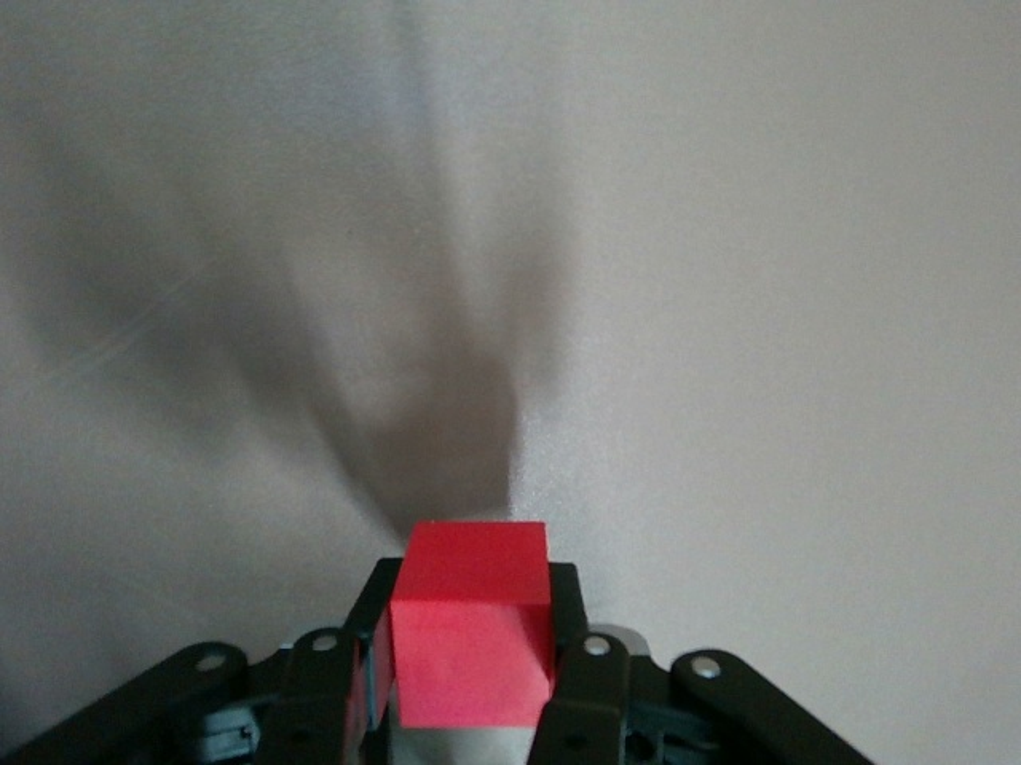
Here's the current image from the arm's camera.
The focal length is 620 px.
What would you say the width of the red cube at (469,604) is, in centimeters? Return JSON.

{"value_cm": 3.3}

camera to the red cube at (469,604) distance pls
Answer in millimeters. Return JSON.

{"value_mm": 128}

